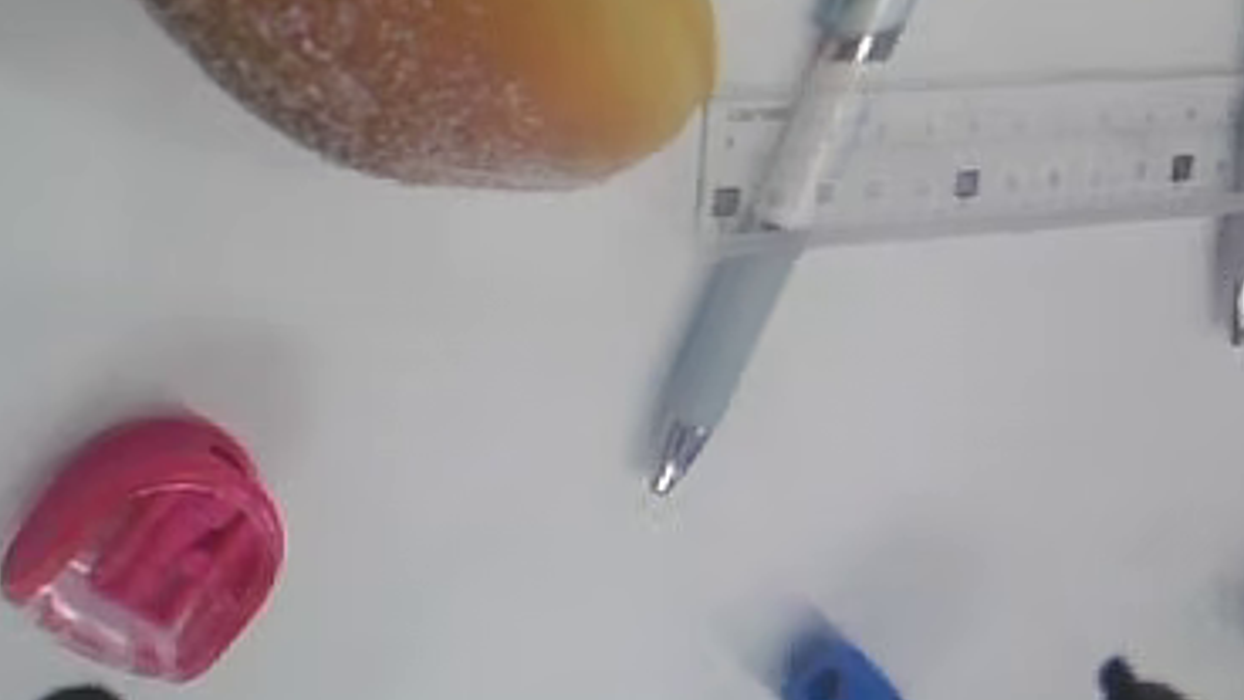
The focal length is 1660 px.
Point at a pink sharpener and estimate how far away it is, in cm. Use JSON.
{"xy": [147, 559], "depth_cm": 26.1}
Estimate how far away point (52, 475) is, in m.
0.266
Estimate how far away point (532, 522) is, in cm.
30.8
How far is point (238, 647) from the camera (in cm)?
29.3
